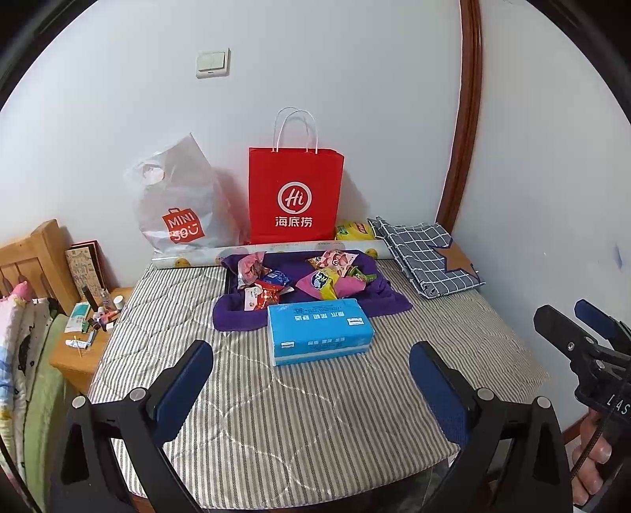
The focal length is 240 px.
**How far off is the purple cloth seen at (391, 302) from whoever took this picture?
Options: 33in | 18in**
18in

**Camera-wise, the blue tissue pack seen at (318, 330) or the surface at (195, 458), which is closer?
Options: the blue tissue pack seen at (318, 330) | the surface at (195, 458)**
the surface at (195, 458)

**Along the viewing direction, how far away is the red paper bag seen at (296, 197)?
Options: 23in | 42in**
23in

**which one closer to camera, the surface at (129, 279) or the grey plastic bag seen at (178, 205)?
Options: the surface at (129, 279) | the grey plastic bag seen at (178, 205)**
the grey plastic bag seen at (178, 205)

**How far into the scene is the folded checked cloth seen at (426, 253), counting from the camera?
Options: 26in | 53in**
26in

**If I drew a straight line from the red paper bag seen at (296, 197) to the purple cloth seen at (391, 302), how long would it be?
Options: 13in | 8in**
13in

**Going by depth from the camera, is the paper roll seen at (205, 257) the nearer one relative to the yellow packet seen at (355, 231)?
Options: No | Yes**
Yes

